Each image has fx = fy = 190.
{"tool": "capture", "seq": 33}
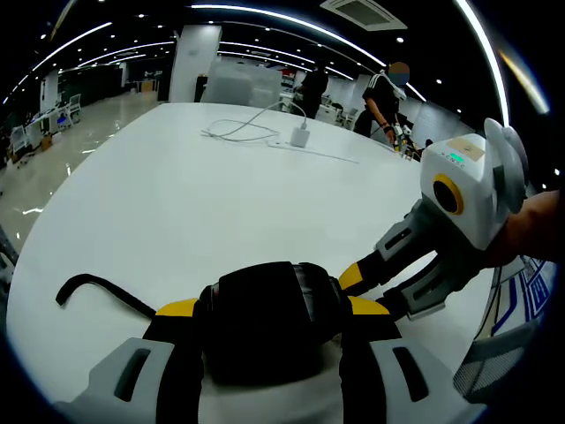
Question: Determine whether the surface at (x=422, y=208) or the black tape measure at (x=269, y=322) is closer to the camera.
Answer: The black tape measure at (x=269, y=322).

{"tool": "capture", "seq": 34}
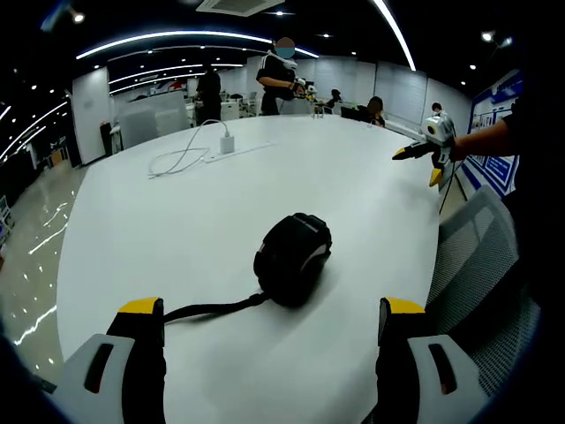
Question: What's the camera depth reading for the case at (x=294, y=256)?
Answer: ~6.2 in.

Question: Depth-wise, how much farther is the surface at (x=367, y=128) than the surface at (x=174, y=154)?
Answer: ~29.0 in.

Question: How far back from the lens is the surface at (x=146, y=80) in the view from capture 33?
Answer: ~120.0 in.

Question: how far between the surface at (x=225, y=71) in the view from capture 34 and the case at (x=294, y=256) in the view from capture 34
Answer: ~296.0 in.

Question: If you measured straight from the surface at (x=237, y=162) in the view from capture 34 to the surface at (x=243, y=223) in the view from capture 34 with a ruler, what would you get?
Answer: ~10.9 in.

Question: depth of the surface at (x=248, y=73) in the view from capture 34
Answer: ~207.9 in.

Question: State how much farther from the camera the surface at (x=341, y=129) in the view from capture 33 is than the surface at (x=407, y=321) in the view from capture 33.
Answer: ~35.9 in.

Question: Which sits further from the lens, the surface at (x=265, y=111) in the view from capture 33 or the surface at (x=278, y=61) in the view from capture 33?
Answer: The surface at (x=278, y=61) in the view from capture 33.

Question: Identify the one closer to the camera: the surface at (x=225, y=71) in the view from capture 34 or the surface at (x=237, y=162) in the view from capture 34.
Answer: The surface at (x=237, y=162) in the view from capture 34.

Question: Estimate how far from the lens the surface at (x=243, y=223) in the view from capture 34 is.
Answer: ~12.0 in.

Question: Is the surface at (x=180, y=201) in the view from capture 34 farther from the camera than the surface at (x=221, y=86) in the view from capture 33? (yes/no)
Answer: No.

